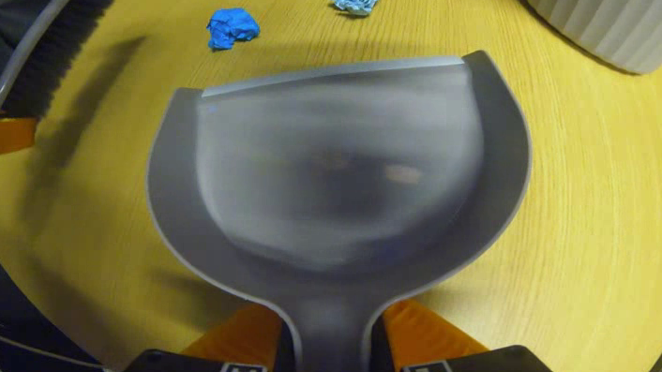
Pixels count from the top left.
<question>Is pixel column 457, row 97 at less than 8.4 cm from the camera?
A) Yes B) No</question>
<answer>B)</answer>
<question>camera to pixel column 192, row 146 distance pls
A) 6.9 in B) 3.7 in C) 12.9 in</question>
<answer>A)</answer>
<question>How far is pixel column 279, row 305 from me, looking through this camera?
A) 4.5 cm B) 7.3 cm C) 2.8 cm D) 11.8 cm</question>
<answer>D)</answer>
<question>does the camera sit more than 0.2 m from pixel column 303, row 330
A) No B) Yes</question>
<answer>A)</answer>
